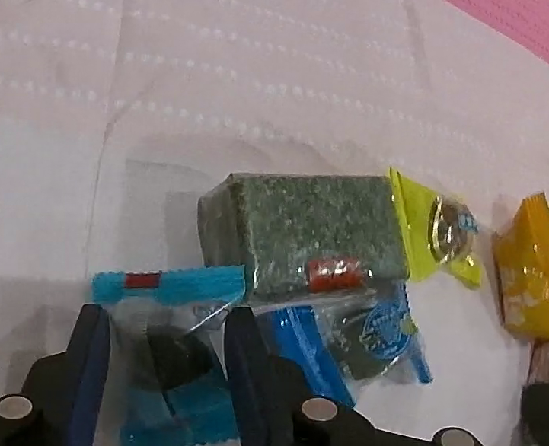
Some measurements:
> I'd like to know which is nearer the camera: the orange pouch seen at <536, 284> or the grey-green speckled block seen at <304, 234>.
the grey-green speckled block
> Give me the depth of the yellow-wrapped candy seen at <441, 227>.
about 16.8 centimetres
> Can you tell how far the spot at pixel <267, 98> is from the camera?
about 17.4 centimetres
